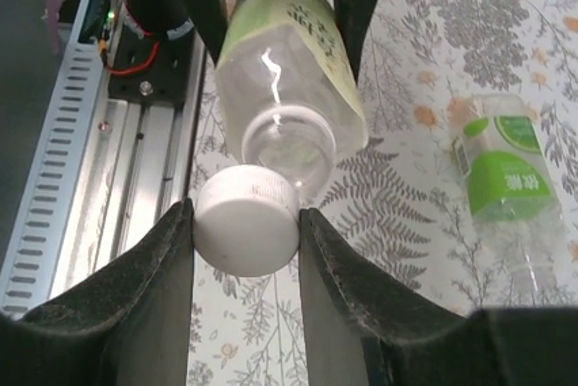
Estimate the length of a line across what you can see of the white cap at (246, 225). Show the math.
True size ≈ 3.0 cm
Edge pixels: (246, 166), (246, 276)
Size in the image = 276 - 166 = 110 px
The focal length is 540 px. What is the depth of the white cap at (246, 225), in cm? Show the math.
Distance from the camera = focal length * true size / size in the image = 540 * 3.0 / 110 = 14.7 cm
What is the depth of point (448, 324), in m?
0.072
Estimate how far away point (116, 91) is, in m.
0.482
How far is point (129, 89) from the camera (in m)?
0.483
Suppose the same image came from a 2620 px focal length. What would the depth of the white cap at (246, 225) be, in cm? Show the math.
Distance from the camera = focal length * true size / size in the image = 2620 * 3.0 / 110 = 71.5 cm
